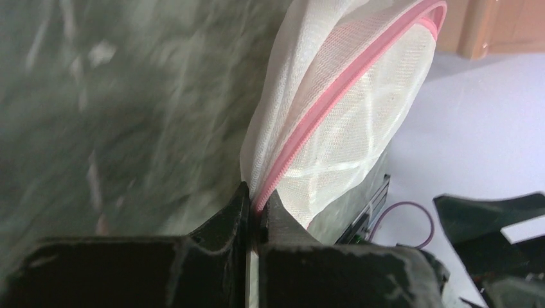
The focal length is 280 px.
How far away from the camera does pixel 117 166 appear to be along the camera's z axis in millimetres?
115

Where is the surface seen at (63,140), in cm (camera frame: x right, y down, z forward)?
(-7.3, -0.5, 9.7)

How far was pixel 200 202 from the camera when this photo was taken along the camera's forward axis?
161 millimetres

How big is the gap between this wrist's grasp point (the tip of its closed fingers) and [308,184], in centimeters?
2.8

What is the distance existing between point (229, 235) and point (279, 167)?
1.62 inches

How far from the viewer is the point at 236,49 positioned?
15.6 cm

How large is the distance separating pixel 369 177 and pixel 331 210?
181 mm

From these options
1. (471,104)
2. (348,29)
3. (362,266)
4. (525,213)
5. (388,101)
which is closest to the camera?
(362,266)

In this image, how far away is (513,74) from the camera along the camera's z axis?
0.510 meters

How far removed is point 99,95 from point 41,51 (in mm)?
21

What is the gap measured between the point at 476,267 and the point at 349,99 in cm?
25.0

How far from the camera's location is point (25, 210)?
0.302 ft

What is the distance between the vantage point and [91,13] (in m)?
0.095

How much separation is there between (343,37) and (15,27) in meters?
0.114

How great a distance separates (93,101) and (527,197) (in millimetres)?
381

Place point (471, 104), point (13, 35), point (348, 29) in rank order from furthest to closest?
point (471, 104) > point (348, 29) > point (13, 35)

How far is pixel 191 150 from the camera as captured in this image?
14.6 cm

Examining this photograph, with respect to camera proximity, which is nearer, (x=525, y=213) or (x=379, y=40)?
(x=379, y=40)

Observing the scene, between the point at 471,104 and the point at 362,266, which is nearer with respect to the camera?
the point at 362,266

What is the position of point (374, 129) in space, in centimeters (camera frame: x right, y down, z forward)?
(6.2, -1.6, 16.6)

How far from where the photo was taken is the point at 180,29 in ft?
0.407

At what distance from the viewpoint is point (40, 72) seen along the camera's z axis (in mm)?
87

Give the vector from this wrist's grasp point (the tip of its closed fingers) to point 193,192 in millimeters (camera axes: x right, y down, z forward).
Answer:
(-38, 3, 5)

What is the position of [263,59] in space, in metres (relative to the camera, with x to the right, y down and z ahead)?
(-0.005, -0.062, 0.178)

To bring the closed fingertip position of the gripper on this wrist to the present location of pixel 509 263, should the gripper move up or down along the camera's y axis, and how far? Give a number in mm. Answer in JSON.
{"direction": "down", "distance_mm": 86}

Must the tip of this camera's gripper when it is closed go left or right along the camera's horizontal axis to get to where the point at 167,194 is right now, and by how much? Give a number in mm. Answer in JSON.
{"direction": "left", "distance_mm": 47}
